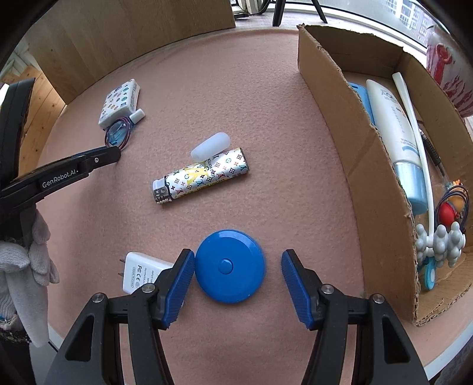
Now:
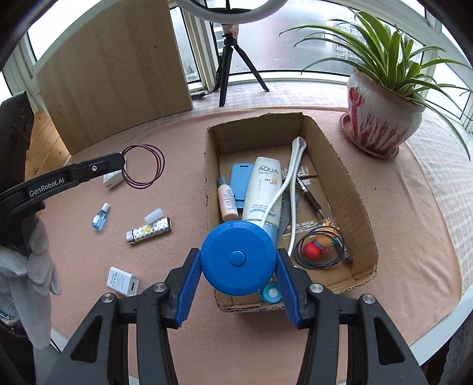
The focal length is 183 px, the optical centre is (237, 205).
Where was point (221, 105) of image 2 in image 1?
[275, 25]
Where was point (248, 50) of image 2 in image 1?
out of view
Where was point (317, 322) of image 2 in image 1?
on the gripper
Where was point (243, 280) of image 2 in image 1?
moved
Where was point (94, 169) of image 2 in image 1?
moved
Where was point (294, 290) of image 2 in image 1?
on the gripper
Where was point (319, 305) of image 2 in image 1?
on the gripper
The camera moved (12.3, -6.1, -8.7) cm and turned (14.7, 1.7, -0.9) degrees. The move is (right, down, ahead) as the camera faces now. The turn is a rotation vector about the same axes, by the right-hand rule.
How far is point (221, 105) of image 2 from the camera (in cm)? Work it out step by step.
Match in image 1: (275, 25)
Lens distortion: too large to triangulate
Depth by eye ~ 41.7 cm
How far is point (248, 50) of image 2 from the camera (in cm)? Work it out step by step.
Match in image 1: out of view, so can't triangulate
Depth by eye ~ 40.6 cm
